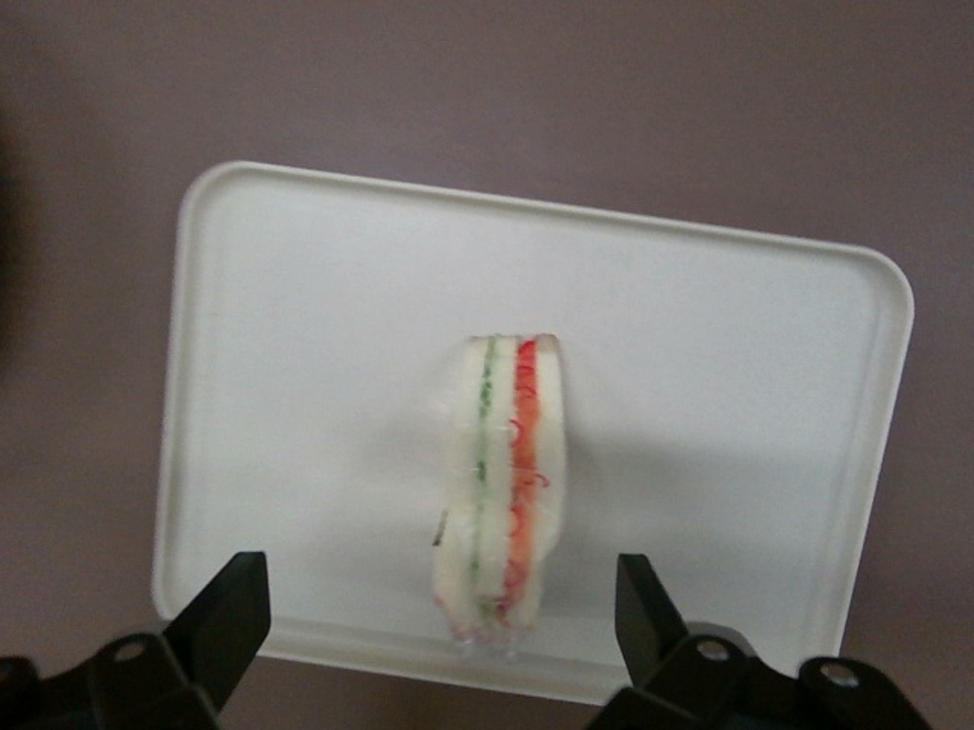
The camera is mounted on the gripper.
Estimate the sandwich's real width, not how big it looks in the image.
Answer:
5.7 cm.
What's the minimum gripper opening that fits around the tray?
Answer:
26.7 cm.
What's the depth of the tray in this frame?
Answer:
31.2 cm.
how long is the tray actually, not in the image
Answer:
38.3 cm.
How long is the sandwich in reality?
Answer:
14.7 cm.
